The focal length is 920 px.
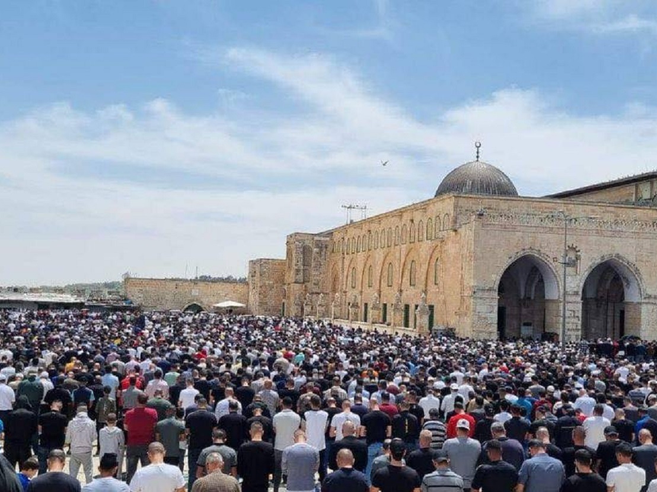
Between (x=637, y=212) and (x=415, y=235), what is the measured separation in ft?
36.5

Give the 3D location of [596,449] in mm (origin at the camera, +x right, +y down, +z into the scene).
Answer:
(2847, 2163, 9782)

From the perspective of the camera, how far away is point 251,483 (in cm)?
823

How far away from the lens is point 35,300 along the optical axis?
68.8 metres

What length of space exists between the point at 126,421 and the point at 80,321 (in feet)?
96.0

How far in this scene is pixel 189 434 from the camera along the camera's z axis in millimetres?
9713

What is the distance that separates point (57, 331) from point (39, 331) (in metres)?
0.53

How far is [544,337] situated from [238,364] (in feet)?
72.4

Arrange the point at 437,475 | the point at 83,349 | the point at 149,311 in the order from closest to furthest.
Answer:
the point at 437,475
the point at 83,349
the point at 149,311

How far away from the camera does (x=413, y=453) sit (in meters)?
8.12

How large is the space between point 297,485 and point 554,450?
7.63 feet

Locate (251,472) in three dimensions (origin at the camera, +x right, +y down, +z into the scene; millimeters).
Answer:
(-682, 1997, 8161)

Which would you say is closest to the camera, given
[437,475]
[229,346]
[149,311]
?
[437,475]

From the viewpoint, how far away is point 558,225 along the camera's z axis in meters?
39.6

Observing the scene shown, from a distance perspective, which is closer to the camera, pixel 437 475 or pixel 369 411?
pixel 437 475

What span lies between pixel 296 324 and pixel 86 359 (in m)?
24.7

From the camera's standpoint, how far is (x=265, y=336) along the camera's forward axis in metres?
29.6

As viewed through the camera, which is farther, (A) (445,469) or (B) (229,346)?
(B) (229,346)

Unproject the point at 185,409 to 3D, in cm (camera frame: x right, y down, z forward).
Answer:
(-170, 195, 1106)

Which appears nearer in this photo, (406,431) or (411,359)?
(406,431)

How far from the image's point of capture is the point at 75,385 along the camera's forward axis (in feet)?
40.1

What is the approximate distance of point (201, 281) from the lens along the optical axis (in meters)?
71.5

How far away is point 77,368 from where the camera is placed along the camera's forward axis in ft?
47.1
